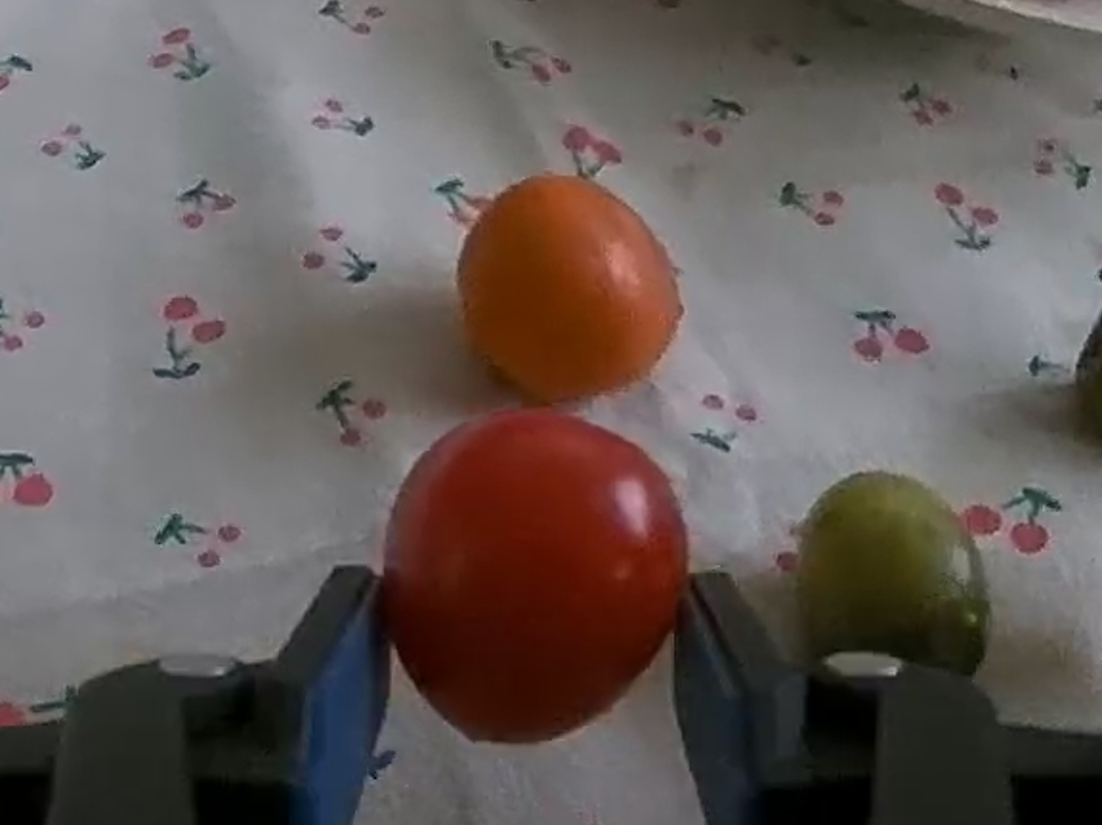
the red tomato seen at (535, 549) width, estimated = 3.3 cm.
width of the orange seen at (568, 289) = 3.7 cm.
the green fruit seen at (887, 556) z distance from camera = 18.9 cm.
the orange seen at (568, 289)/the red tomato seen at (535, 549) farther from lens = The orange.
